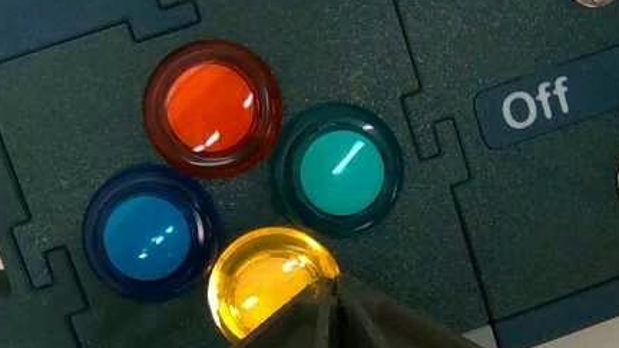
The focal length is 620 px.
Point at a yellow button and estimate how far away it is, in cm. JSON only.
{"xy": [267, 277], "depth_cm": 15.1}
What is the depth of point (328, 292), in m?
0.126
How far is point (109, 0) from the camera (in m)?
0.145
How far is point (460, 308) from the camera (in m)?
0.158
